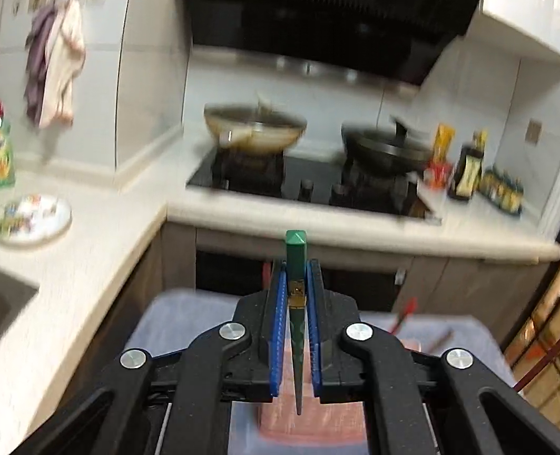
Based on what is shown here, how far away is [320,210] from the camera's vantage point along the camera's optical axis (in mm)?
861

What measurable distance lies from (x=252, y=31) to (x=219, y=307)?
2.956 feet

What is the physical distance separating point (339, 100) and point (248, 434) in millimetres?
1159

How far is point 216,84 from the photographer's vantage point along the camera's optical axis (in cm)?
116.1

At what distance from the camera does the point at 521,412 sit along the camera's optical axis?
4.5 centimetres

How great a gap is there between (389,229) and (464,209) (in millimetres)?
445

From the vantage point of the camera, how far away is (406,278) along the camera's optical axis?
88.6cm

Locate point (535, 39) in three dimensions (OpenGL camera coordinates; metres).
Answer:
(0.845, 0.586, -0.678)

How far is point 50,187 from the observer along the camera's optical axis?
693mm

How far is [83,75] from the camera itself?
23.95 inches

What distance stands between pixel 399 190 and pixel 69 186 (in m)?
1.005

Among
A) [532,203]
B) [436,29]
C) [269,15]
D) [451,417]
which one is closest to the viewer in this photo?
[451,417]

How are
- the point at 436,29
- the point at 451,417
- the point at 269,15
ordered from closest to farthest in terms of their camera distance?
the point at 451,417
the point at 436,29
the point at 269,15

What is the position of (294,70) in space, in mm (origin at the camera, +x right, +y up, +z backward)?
(50, 585, -1114)

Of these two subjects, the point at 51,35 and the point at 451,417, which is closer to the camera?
the point at 451,417

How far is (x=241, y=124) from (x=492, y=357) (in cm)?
82.7

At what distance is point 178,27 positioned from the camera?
2.938ft

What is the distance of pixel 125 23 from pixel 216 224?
0.528m

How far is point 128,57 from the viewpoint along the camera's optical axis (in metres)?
0.631

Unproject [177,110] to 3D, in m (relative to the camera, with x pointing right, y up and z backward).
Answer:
(-0.397, 0.434, -1.134)

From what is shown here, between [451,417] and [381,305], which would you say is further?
[381,305]

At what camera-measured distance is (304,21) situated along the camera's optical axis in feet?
3.001

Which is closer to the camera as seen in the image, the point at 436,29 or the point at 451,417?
the point at 451,417
